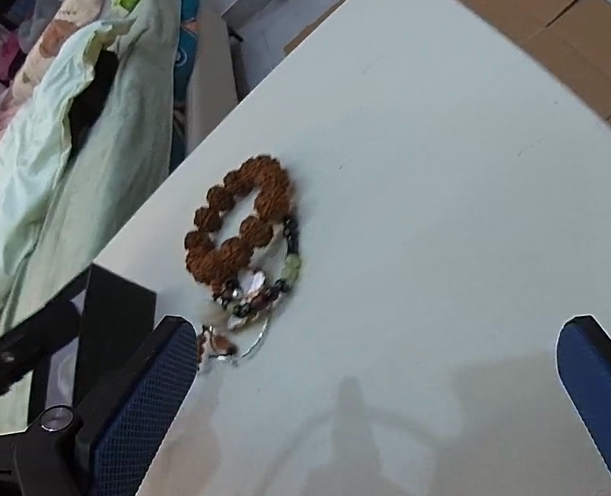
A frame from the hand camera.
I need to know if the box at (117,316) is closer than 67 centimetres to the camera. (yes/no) yes
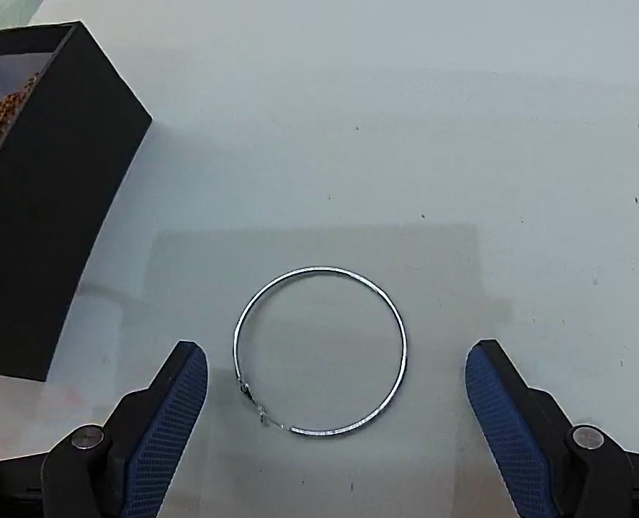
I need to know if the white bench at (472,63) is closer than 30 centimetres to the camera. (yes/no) yes
